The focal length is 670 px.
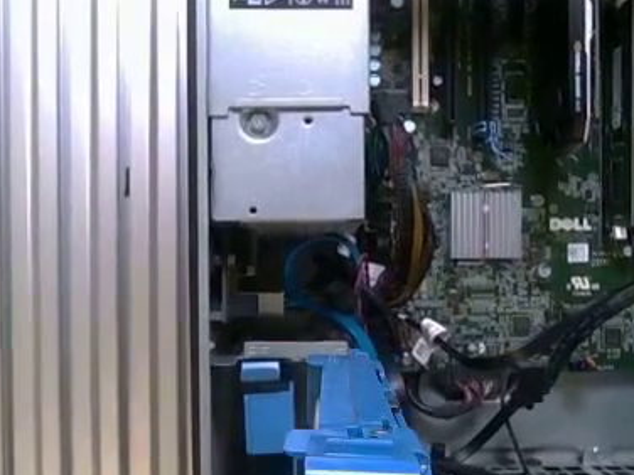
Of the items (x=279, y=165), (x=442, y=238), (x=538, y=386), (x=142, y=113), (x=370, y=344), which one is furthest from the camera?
(x=142, y=113)

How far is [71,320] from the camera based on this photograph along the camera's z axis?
43.2 centimetres

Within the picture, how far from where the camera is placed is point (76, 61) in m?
0.445

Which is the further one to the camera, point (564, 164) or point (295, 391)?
point (564, 164)

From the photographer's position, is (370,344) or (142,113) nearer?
(370,344)

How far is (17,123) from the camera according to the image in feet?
1.442

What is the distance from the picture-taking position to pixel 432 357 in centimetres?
41.3

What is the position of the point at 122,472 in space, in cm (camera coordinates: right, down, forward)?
(-12.9, 15.6, 42.5)

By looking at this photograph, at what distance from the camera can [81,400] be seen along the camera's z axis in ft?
1.402

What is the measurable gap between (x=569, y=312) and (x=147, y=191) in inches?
11.06

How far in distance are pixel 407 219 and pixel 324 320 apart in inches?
2.63

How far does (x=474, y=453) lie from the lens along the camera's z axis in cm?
41.9

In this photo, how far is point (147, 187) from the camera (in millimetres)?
441

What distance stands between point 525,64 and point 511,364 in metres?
0.186

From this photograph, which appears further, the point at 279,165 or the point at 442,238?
the point at 442,238

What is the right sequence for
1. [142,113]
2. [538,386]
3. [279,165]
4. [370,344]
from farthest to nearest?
[142,113]
[538,386]
[370,344]
[279,165]

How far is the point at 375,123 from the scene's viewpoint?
357 millimetres

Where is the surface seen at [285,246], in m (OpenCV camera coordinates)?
(-0.017, 0.005, 0.353)

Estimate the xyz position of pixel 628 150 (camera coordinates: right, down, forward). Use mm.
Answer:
(181, -50, 397)

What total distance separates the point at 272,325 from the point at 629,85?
26.0 centimetres

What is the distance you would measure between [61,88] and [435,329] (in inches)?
11.49

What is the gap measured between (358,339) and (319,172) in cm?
9.5

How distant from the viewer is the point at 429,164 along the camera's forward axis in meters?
0.421
